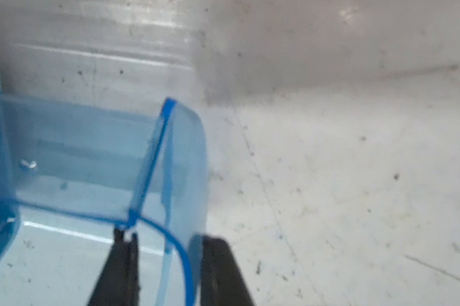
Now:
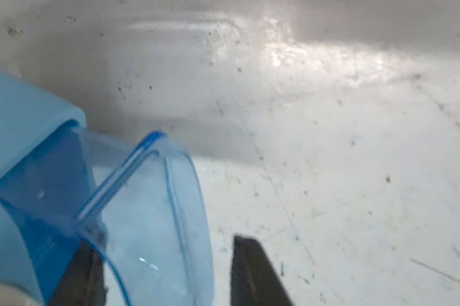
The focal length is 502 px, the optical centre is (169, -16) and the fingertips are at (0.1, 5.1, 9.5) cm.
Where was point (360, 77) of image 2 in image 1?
[386, 66]
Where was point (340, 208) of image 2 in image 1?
[336, 205]
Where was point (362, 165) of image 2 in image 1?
[369, 161]
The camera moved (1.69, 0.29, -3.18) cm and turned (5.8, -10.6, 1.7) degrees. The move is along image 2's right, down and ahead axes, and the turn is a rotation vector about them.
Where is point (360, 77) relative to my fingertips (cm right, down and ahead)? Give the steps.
Same point in image 1: (386, 66)
Lens distortion: small
Without the rotation = (386, 66) rotated by (-5.8, 10.6, -1.7) degrees = (518, 122)
Disparity in x = 518 - 360 = 158 px
Pixels from centre = 518 - 169 = 349 px
Depth = (focal length × move right - pixels from centre × move ahead) / disparity = (502 × 1.69 - 349 × (-3.18)) / 158 = (848.38 - (-1109.82)) / 158 = 1958.2 / 158 = 12.4 cm
Right of the camera = (x - centre x) × depth / focal length = (360 - 169) × 12.4 / 502 = 4.7 cm
Down from the camera = (y - centre y) × depth / focal length = (77 - (-16)) × 12.4 / 502 = 2.3 cm
Offset = (right, down, depth) - fingertips = (4.7, 2.3, 12.4) - (0.1, 5.1, 9.5) = (4.6, -2.8, 2.9) cm
Is that point where the fingertips would close? no
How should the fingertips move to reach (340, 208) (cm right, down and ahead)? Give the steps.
Same point in image 1: (336, 205)
Lens distortion: small
Without the rotation = (336, 205) rotated by (-5.8, 10.6, -1.7) degrees = (469, 285)
Disparity in x = 469 - 340 = 129 px
Pixels from centre = 469 - 169 = 300 px
Depth = (focal length × move right - pixels from centre × move ahead) / disparity = (502 × 1.69 - 300 × (-3.18)) / 129 = (848.38 - (-954)) / 129 = 1802.38 / 129 = 14.0 cm
Right of the camera ≈ 4.8 cm
Down from the camera ≈ 5.9 cm
Offset = (right, down, depth) - fingertips = (4.8, 5.9, 14.0) - (0.1, 5.1, 9.5) = (4.7, 0.8, 4.5) cm
Is that point where the fingertips would close? no
